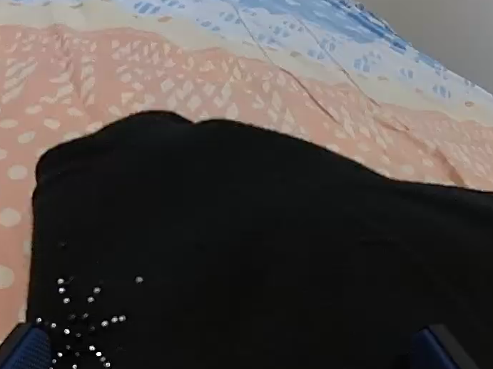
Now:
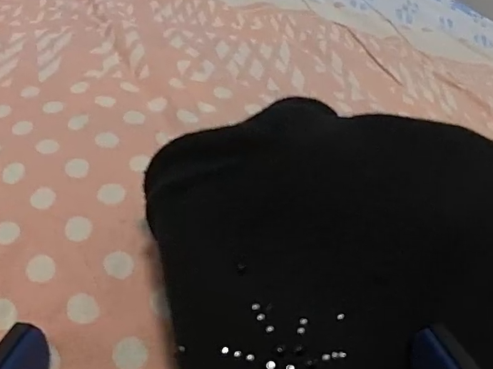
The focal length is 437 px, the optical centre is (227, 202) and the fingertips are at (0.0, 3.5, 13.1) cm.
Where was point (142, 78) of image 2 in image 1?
[87, 105]
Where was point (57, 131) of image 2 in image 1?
[8, 143]
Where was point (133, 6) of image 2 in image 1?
[96, 43]
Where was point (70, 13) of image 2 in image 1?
[40, 46]
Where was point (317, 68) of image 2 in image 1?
[255, 105]
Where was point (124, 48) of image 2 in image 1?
[79, 79]
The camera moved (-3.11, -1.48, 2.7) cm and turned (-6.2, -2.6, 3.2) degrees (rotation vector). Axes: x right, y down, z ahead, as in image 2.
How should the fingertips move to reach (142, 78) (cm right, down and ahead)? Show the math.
Match in image 1: (87, 105)
Lens distortion: too large to triangulate
Estimated depth ≈ 21.1 cm
Right of the camera ≈ -4.3 cm
Down from the camera ≈ -6.3 cm
Offset = (right, down, depth) - fingertips = (-4.3, -6.3, 21.1) - (0.0, 3.5, 13.1) = (-4.3, -9.8, 8.0) cm
Between the fingers? no
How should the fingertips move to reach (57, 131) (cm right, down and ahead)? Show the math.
Match in image 1: (8, 143)
Lens distortion: too large to triangulate
Estimated depth ≈ 17.2 cm
Right of the camera ≈ -7.1 cm
Down from the camera ≈ -3.0 cm
Offset = (right, down, depth) - fingertips = (-7.1, -3.0, 17.2) - (0.0, 3.5, 13.1) = (-7.1, -6.5, 4.1) cm
Between the fingers? no
